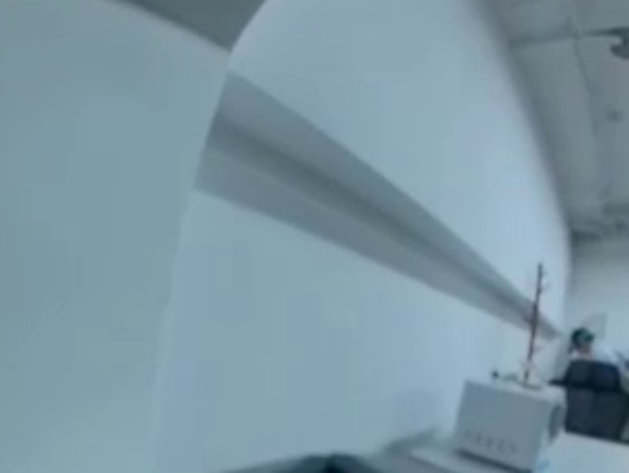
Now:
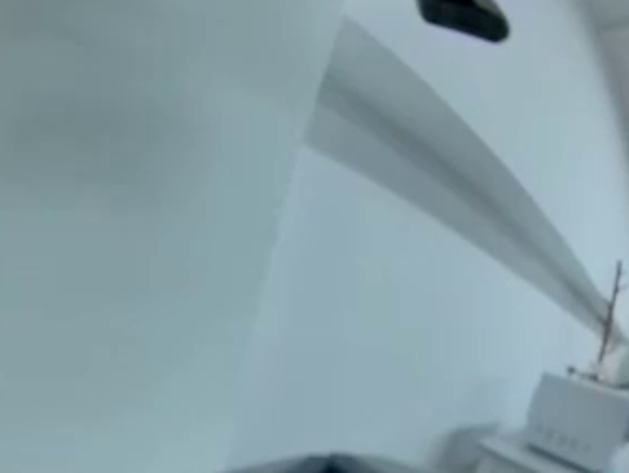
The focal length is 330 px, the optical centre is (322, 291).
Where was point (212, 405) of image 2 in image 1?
[120, 458]
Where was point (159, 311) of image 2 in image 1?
[59, 379]
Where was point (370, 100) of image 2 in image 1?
[267, 141]
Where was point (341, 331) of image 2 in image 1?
[255, 365]
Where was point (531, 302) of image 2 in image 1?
[451, 311]
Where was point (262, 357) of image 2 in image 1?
[177, 400]
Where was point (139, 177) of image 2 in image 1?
[27, 259]
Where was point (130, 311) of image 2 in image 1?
[33, 382]
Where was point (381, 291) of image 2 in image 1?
[292, 323]
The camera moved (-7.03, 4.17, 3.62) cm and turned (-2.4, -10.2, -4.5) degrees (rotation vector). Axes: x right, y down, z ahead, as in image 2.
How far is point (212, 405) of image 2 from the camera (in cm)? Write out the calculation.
Same point in image 1: (120, 458)
Lens distortion: too large to triangulate
Depth by eye: about 35.4 cm
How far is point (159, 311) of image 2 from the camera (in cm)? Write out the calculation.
Same point in image 1: (59, 379)
Lens distortion: too large to triangulate
Depth by eye: about 31.0 cm
